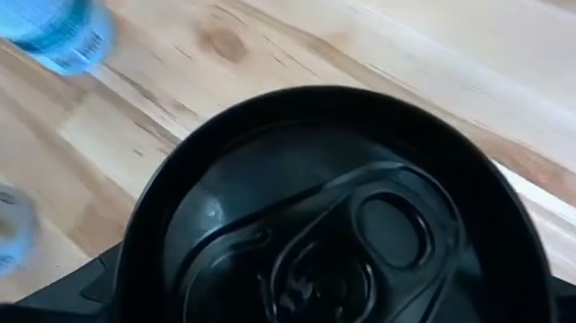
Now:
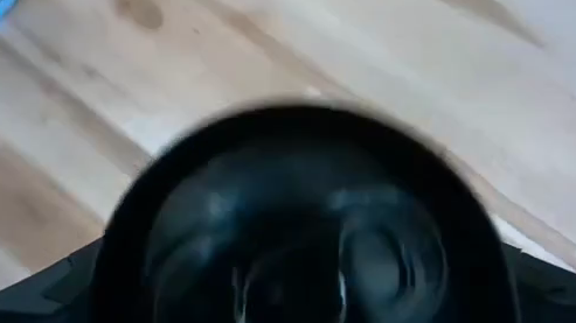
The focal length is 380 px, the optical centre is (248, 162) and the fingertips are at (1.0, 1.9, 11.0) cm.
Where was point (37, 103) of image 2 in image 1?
[132, 138]
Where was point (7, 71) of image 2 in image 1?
[105, 111]
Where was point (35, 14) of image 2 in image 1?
[128, 57]
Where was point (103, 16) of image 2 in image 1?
[188, 53]
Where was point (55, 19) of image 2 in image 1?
[146, 60]
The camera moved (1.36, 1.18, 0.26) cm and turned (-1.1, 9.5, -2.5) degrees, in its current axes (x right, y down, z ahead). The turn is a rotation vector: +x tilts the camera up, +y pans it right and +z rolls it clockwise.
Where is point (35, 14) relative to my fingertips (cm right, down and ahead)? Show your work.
In image 1: (128, 57)
Lens distortion: small
Corrected for the turn = (128, 57) rotated by (1.1, -9.5, 2.5) degrees = (59, 34)
Disparity in x = 59 − 35 = 24 px
Pixels from centre = 59 − 248 = -189 px
Depth = (focal length × move right − pixels from centre × move ahead) / disparity = (380 × 1.36 − (-189) × 0.26) / 24 = (516.8 − (-49.14)) / 24 = 565.94 / 24 = 23.6 cm
Right of the camera ≈ -13.4 cm
Down from the camera ≈ -9.3 cm
From the fingertips = (right, down, depth) − fingertips = (-13.4, -9.3, 23.6) − (1.0, 1.9, 11.0) = (-14.4, -11.2, 12.6) cm
If I closed now, would that point be between the fingertips? no
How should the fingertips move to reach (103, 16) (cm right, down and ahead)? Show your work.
In image 1: (188, 53)
Lens distortion: small
Corrected for the turn = (188, 53) rotated by (1.1, -9.5, 2.5) degrees = (126, 36)
Disparity in x = 126 − 103 = 23 px
Pixels from centre = 126 − 248 = -122 px
Depth = (focal length × move right − pixels from centre × move ahead) / disparity = (380 × 1.36 − (-122) × 0.26) / 23 = (516.8 − (-31.72)) / 23 = 548.52 / 23 = 23.8 cm
Right of the camera = (x − centre x) × depth / focal length = (103 − 248) × 23.8 / 380 = -9.1 cm
Down from the camera = (y − centre y) × depth / focal length = (16 − 162) × 23.8 / 380 = -9.1 cm
From the fingertips = (right, down, depth) − fingertips = (-9.1, -9.1, 23.8) − (1.0, 1.9, 11.0) = (-10.1, -11.0, 12.8) cm
If I closed now, would that point be between the fingertips? no
